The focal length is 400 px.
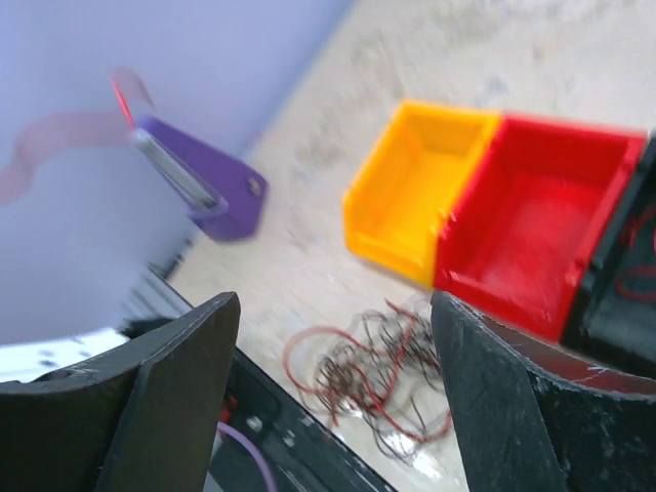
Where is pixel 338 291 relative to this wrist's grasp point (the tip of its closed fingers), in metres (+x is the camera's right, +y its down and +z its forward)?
(0.005, 0.030, 0.347)

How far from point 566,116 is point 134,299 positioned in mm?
692

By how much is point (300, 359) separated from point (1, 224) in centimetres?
44.4

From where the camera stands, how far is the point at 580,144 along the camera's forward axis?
354 mm

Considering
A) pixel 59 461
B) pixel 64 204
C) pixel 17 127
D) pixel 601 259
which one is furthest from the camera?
pixel 64 204

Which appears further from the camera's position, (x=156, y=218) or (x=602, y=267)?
(x=156, y=218)

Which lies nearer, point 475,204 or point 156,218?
point 475,204

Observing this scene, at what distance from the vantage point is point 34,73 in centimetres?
50.6

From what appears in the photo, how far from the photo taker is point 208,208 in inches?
22.84

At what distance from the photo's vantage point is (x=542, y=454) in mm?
68

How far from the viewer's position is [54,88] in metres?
0.526

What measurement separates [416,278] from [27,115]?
534 mm

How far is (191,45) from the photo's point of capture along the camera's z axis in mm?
627

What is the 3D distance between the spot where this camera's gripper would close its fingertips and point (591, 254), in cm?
24.8

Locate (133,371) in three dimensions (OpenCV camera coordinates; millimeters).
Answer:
(-38, 22, 75)

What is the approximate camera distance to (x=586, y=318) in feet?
1.022

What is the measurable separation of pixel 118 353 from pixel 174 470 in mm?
30

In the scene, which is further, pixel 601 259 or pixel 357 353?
pixel 357 353

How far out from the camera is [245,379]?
1.642 feet

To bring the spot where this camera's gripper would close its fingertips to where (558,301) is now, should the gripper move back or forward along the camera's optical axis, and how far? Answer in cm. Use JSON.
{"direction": "forward", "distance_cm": 16.5}

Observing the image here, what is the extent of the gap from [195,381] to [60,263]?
0.630 m

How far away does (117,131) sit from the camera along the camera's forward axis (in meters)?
0.597

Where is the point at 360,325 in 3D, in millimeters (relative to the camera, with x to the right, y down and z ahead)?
(28, 84, 463)

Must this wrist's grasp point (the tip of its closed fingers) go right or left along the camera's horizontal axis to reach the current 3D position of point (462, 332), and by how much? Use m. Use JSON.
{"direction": "right", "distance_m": 0.036}

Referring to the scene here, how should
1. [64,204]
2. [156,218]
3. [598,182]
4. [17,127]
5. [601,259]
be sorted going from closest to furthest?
1. [601,259]
2. [598,182]
3. [17,127]
4. [64,204]
5. [156,218]

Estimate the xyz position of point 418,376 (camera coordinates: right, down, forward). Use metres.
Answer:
(0.083, 0.126, 0.406)

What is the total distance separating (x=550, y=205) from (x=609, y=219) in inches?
4.08
